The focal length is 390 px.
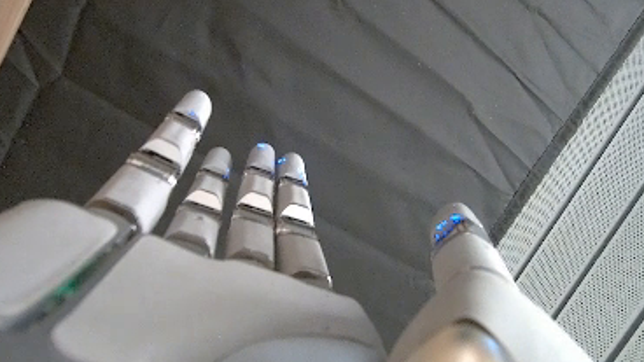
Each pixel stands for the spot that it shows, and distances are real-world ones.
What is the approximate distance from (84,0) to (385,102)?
0.44m

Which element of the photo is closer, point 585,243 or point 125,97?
point 125,97

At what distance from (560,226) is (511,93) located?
3.038 feet

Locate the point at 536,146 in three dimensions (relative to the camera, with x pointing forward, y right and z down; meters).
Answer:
(0.723, 0.390, -0.060)

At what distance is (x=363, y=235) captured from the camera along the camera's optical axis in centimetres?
68.7

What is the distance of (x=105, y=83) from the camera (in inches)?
20.61

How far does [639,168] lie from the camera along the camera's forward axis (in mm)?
1287

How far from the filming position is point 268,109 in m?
0.59

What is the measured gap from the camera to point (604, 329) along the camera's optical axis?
3.832 feet

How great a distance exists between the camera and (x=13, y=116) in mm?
509

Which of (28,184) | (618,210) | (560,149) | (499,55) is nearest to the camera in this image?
(28,184)

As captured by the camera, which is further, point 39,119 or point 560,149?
point 560,149

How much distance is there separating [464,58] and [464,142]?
0.13 meters

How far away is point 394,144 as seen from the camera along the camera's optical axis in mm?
653

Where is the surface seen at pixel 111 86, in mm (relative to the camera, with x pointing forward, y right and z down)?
(526, -289, -120)

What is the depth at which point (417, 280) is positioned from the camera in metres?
0.74

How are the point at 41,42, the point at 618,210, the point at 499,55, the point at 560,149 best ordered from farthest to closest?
the point at 618,210
the point at 560,149
the point at 499,55
the point at 41,42

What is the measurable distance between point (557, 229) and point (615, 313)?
308 millimetres

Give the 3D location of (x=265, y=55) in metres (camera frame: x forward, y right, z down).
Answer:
(0.563, -0.083, -0.170)

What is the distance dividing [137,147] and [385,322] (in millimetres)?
521

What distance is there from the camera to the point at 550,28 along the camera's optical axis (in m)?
0.66

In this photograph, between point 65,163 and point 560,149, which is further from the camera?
point 560,149

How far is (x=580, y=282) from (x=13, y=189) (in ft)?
4.86
